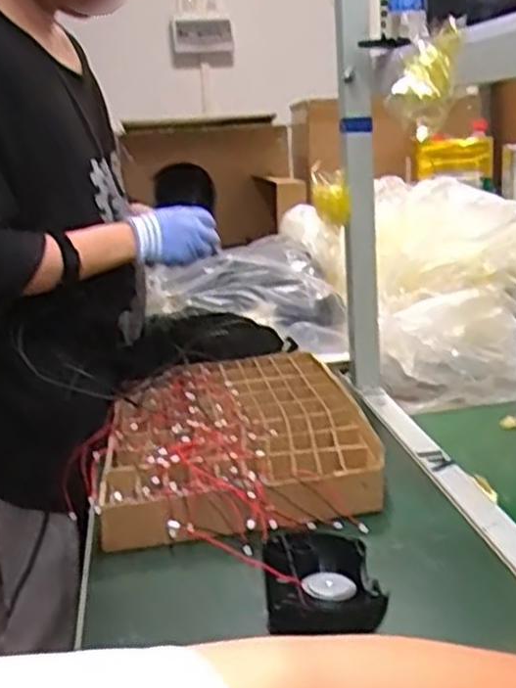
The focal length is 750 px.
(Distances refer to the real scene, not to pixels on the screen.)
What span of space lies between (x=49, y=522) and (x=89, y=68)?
2.096ft

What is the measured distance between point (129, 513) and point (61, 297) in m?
0.346

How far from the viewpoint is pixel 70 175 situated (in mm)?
994

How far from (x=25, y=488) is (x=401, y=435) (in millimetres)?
574

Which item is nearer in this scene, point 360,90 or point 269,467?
point 269,467

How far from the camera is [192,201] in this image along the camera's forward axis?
1.072 meters

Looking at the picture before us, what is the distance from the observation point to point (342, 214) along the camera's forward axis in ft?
3.695

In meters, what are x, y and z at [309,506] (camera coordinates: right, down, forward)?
(0.057, 0.176, 0.819)

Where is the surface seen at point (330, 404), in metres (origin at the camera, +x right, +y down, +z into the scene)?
(0.097, 0.081, 1.003)

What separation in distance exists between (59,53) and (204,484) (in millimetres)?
677

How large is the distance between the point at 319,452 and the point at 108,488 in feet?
0.785

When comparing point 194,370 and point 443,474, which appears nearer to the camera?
point 443,474

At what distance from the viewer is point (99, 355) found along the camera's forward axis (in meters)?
1.133

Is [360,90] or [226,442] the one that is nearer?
[226,442]

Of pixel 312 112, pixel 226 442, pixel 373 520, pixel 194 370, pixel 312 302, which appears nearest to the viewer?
pixel 373 520

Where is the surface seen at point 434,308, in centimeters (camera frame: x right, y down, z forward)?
(29.3, -5.8, 123.1)

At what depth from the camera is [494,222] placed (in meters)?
1.400

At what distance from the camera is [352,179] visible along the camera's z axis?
1.106 meters

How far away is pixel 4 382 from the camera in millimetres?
1076

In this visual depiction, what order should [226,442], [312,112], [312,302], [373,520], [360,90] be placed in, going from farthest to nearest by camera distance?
1. [312,112]
2. [312,302]
3. [360,90]
4. [226,442]
5. [373,520]

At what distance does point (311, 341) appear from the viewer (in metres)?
1.352

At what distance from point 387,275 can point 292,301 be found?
0.183 meters

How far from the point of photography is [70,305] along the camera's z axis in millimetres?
1041
